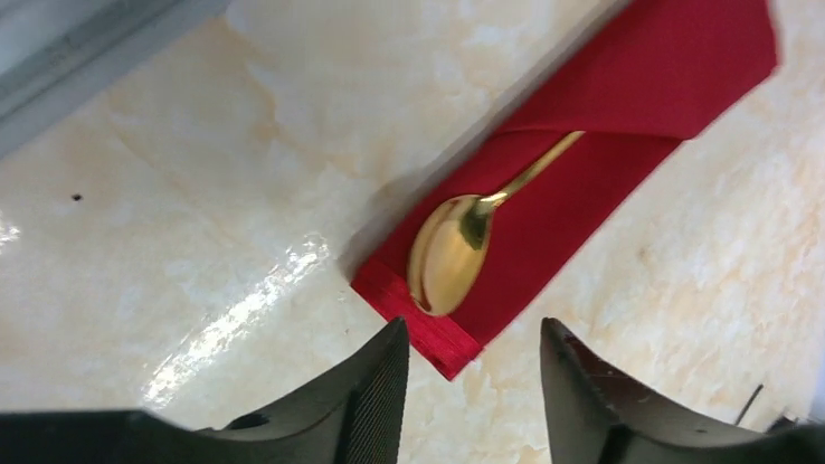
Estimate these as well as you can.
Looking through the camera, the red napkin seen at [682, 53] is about 8.8 inches away.
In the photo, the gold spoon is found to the left of the gripper.
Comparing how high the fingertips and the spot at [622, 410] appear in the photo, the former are higher.
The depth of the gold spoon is 7.4 inches.
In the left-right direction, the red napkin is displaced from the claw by 3.8 inches right.
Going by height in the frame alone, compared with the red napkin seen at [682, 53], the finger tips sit lower.
